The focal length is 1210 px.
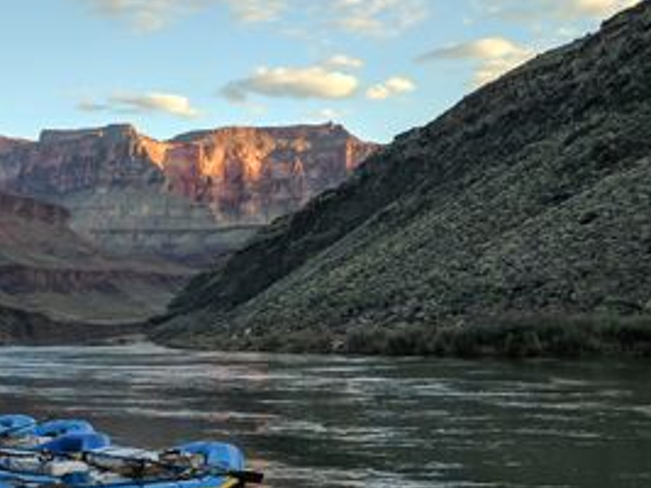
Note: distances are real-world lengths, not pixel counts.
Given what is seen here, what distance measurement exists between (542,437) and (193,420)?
10.9 metres

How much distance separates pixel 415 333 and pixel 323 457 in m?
36.3

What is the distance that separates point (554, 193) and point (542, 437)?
42.9 meters

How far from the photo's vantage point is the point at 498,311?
190 ft

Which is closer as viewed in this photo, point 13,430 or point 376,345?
point 13,430

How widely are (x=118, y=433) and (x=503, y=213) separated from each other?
4328 centimetres

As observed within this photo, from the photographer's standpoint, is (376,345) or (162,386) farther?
(376,345)

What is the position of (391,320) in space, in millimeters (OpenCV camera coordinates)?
(3634, 4295, 67193)

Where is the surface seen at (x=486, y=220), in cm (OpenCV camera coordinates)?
(935, -131, 7108)

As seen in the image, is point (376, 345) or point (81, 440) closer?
point (81, 440)

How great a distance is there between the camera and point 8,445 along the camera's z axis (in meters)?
21.6

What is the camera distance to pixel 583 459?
22.6 m

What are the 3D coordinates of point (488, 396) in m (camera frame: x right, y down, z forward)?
(4.83, 4.53, 35.90)

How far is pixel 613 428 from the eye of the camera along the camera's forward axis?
2705cm

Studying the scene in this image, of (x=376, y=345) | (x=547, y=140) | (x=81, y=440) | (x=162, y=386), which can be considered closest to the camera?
(x=81, y=440)

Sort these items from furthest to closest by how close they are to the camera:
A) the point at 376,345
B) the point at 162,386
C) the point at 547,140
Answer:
the point at 547,140, the point at 376,345, the point at 162,386

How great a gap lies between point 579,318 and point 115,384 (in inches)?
778

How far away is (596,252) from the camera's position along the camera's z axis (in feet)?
185

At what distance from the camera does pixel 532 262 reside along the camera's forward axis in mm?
59688

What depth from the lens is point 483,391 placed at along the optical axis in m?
37.6

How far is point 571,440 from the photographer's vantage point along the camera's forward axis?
25283mm

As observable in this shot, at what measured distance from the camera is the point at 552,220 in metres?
63.0

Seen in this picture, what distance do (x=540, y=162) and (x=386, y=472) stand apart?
5467cm
